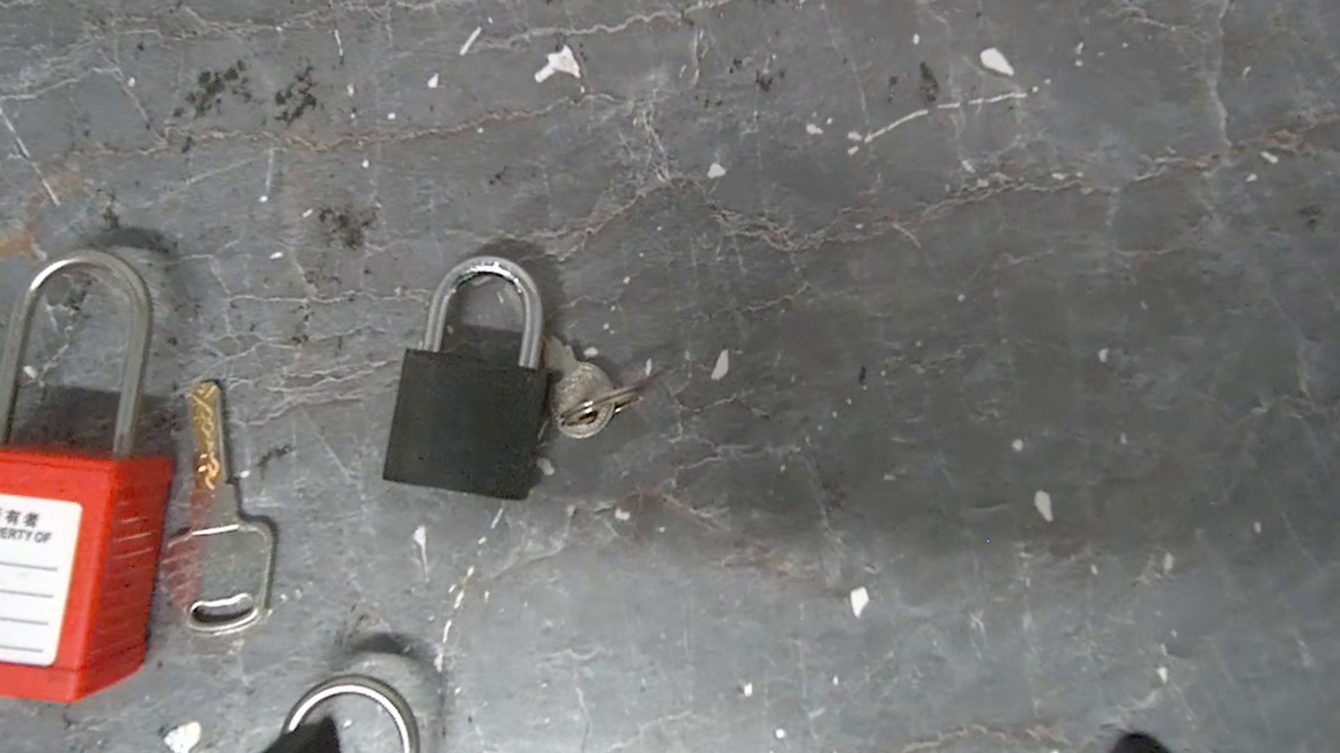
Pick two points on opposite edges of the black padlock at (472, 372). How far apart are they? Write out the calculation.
Physical size ≈ 3.2 cm
Edges: (404, 362), (547, 384)
Size in pixels = √((547 - 404)² + (384 - 362)²) = 145 px
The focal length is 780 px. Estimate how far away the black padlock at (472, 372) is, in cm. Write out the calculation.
Depth = focal length × physical size / size in pixels = 780 × 3.2 / 145 = 17.2 cm
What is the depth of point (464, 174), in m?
0.191
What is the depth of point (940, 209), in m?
0.197
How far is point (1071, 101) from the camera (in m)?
0.202
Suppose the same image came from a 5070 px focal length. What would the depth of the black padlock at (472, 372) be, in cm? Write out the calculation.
Depth = focal length × physical size / size in pixels = 5070 × 3.2 / 145 = 111.9 cm
